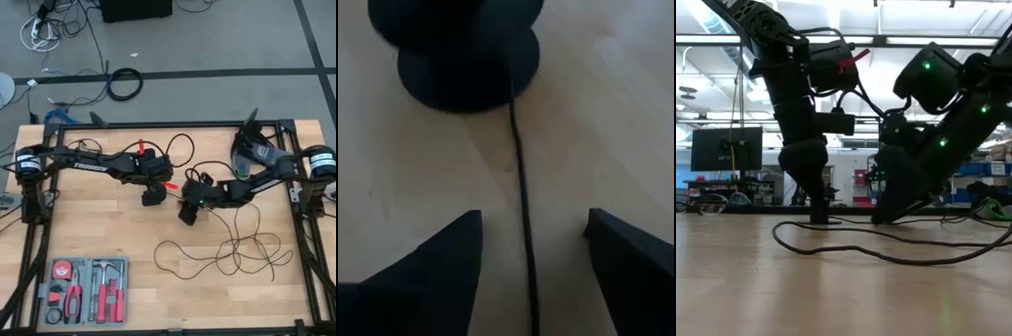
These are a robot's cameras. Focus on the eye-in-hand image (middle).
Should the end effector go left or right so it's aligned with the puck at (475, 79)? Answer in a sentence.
I'd say left.

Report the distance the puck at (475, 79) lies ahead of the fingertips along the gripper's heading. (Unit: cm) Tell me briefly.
Approximately 4.0 centimeters.

